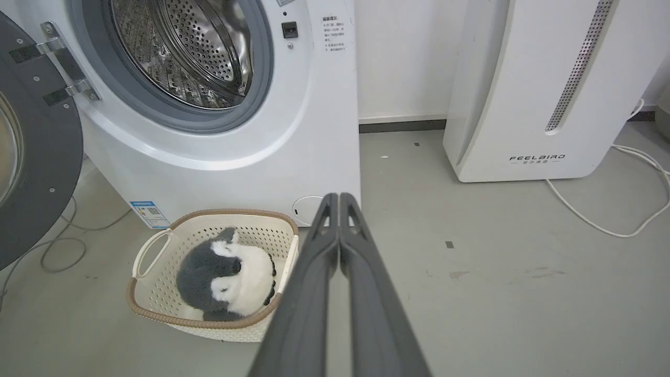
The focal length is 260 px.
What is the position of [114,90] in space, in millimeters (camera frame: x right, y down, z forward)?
(-412, -179, 474)

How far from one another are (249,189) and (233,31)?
0.480m

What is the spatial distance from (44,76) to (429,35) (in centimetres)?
92.7

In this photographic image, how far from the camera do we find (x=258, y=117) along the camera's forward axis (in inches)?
19.35

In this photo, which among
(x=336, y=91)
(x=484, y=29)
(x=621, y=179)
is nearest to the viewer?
(x=336, y=91)

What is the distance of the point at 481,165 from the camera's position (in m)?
0.715

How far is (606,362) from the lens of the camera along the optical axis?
16.19 inches

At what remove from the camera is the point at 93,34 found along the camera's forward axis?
0.423 m

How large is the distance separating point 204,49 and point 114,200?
2.061 feet

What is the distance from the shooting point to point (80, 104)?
48.3cm

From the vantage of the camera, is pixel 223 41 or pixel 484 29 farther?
pixel 223 41

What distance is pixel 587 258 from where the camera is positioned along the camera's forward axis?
0.557 meters

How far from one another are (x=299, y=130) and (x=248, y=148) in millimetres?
129

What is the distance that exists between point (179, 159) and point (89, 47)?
242 millimetres

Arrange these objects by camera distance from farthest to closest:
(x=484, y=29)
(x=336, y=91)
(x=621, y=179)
(x=621, y=179) > (x=484, y=29) > (x=336, y=91)

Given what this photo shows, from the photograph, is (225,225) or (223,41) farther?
(223,41)

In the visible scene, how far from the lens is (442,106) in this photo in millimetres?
954

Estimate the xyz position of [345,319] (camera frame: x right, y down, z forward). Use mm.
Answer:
(24, 264, 505)

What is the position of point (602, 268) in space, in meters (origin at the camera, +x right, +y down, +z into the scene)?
(0.588, 0.181, 0.536)

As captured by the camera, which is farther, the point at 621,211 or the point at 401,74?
the point at 401,74

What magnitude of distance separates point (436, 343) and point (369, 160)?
59.4 centimetres

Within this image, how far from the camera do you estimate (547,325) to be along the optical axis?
18.50 inches

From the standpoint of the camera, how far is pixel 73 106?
450mm
